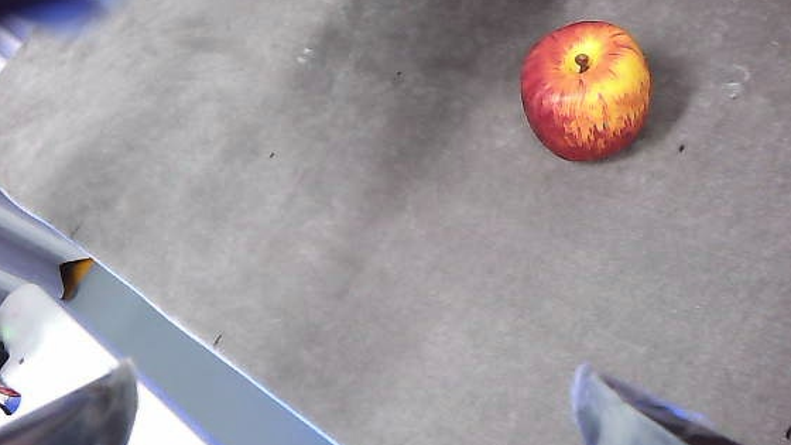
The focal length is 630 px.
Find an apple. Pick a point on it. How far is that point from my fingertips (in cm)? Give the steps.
Where the fingertips would meet: at (359, 383), depth: about 13.4 cm
Apple: at (585, 75), depth: about 34.9 cm
Forward = object depth - fingertip depth = 34.9 - 13.4 = 21.5 cm
Right of the fingertips: about 12.3 cm
Down from the fingertips: about -12.7 cm
Distance = sqrt(forward^2 + right^2 + down^2) = sqrt(21.5^2 + 12.3^2 + (-12.7)^2) = 27.8 cm
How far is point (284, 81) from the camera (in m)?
0.553
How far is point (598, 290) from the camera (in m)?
0.361
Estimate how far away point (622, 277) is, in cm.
35.8
